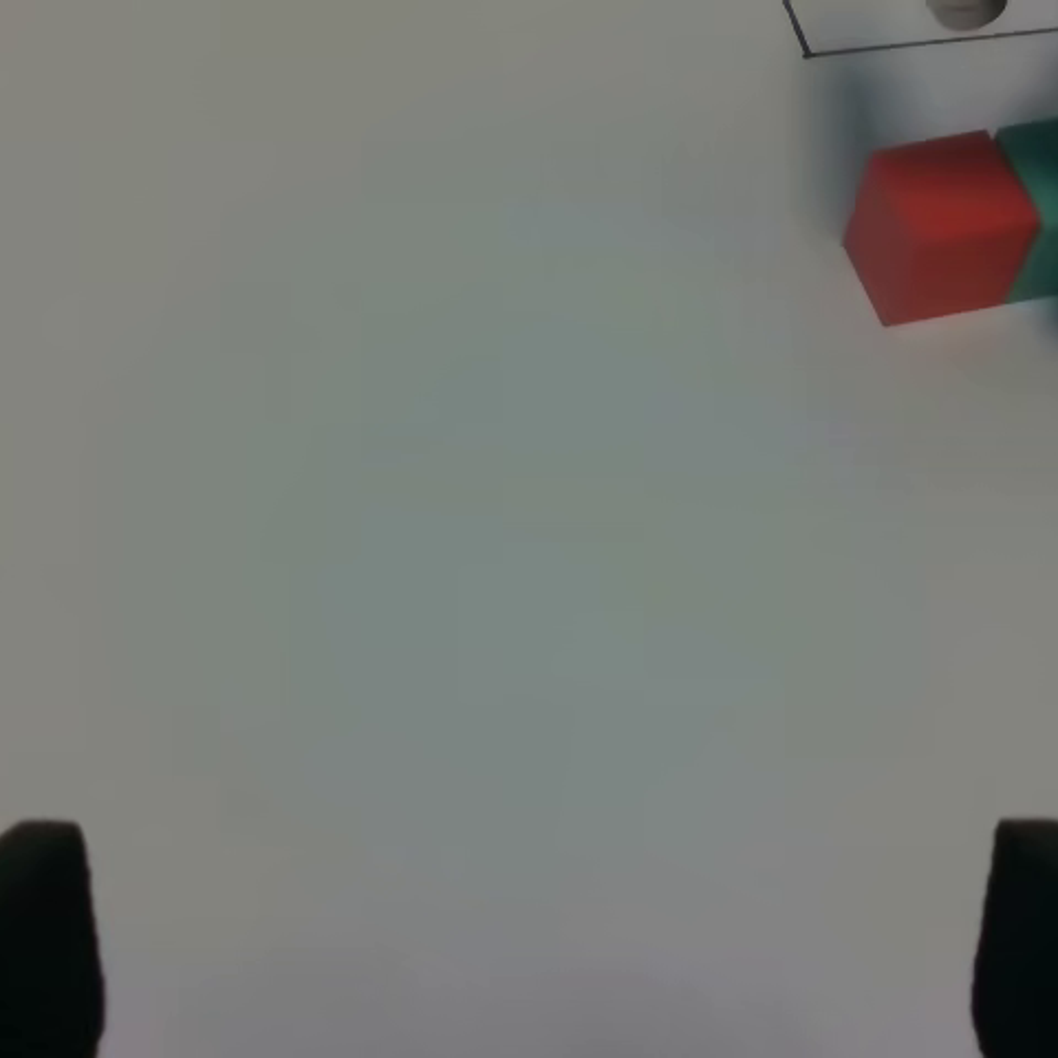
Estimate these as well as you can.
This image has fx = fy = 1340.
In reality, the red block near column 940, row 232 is 2in wide.
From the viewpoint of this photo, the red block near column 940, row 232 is 15in away.
